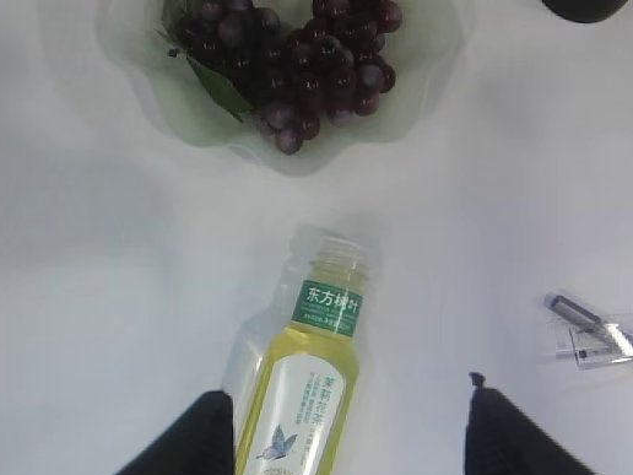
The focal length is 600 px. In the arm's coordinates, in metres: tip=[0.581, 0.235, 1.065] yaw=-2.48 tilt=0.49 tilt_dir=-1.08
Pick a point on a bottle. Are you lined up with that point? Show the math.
Bottle: at (292, 428)
Where the gripper would land: (308, 374)
Gap right in the image ≈ -0.009 m
Gap up in the image ≈ -0.031 m
Image right, in the arm's axes = (cos(yaw), sin(yaw)) = (cos(-2.48), sin(-2.48)) = (-0.789, -0.614)
Image up, in the arm's axes = (-sin(yaw), cos(yaw)) = (0.614, -0.789)
Move = gap right · image right + gap up · image up = -0.009 · (-0.789, -0.614) + (-0.031) · (0.614, -0.789) = (-0.012, 0.030) m
New position = tip + move = (0.581, 0.235) + (-0.012, 0.030) = (0.569, 0.265) m
Length of the move = √((-0.012)² + 0.030²) = 0.032 m
Lined up (within 0.02 m)? 0.032 ≥ 0.02, so no
